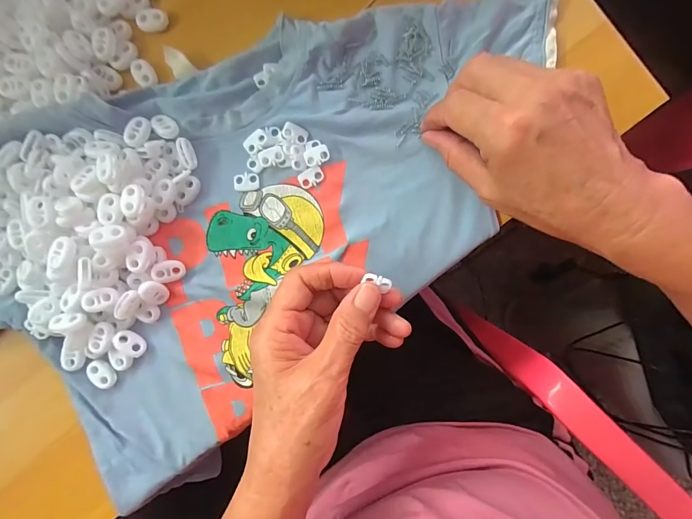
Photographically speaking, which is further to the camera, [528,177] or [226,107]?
[226,107]

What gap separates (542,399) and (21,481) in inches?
17.07

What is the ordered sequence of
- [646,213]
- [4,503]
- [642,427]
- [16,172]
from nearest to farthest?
[646,213] < [16,172] < [4,503] < [642,427]

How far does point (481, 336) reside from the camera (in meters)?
0.461

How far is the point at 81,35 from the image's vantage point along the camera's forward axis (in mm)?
259

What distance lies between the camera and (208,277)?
270 millimetres

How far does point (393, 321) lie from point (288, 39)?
0.694 feet

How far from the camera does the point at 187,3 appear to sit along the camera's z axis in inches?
10.72

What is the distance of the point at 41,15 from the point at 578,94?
1.139 ft

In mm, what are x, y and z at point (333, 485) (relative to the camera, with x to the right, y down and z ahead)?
(-11, 209, 337)

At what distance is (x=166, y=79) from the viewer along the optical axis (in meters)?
0.273

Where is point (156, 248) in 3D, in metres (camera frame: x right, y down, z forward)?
(-0.137, -0.008, 0.263)

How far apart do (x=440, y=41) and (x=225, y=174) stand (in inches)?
7.32

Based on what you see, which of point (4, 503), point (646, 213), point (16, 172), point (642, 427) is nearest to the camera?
point (646, 213)

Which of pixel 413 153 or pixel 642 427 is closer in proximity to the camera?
pixel 413 153

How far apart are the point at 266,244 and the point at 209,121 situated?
0.326 feet

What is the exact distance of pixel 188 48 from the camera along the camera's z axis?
27.2 centimetres

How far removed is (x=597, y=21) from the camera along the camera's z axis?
0.269 meters

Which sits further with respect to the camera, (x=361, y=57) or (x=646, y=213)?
(x=361, y=57)

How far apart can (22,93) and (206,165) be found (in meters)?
0.129

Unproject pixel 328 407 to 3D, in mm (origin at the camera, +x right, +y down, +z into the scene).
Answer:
(-9, 80, 196)

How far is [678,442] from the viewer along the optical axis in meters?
0.485

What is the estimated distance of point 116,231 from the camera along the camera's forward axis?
0.241 metres
